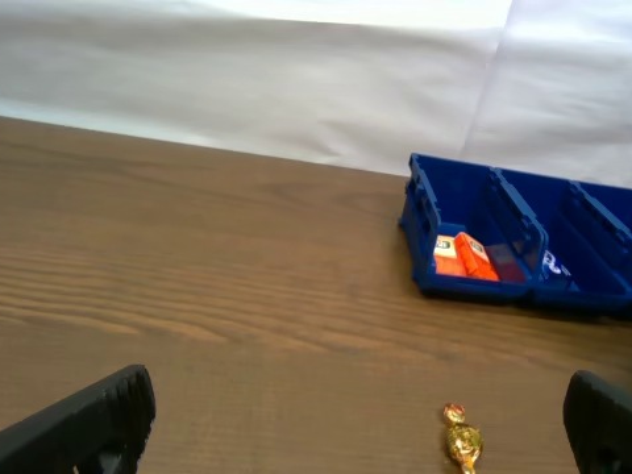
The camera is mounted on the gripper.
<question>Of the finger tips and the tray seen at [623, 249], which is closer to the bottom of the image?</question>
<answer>The finger tips</answer>
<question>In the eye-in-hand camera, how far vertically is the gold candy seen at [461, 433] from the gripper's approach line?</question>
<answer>16 cm down</answer>
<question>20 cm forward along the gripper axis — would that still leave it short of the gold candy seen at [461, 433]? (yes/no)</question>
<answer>No</answer>
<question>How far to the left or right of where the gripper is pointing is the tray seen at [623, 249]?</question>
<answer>24 cm right</answer>
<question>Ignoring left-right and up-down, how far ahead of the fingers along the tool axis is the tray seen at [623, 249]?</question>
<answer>About 30 cm</answer>
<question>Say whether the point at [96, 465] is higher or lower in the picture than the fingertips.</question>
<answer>Lower</answer>
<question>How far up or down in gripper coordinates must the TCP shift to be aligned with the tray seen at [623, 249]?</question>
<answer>11 cm down</answer>
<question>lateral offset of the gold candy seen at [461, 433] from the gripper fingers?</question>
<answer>6 cm right</answer>
